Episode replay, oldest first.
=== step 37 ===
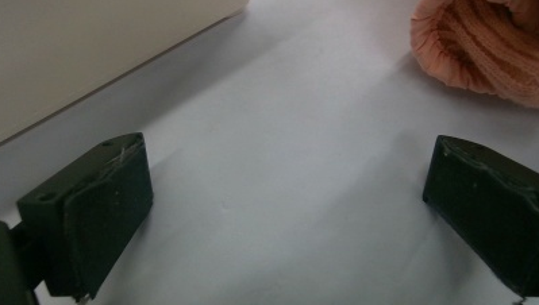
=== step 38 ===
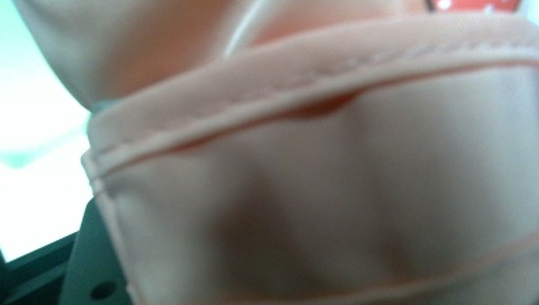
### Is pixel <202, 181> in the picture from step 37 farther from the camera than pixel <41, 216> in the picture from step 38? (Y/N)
N

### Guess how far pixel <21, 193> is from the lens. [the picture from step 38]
0.290 meters

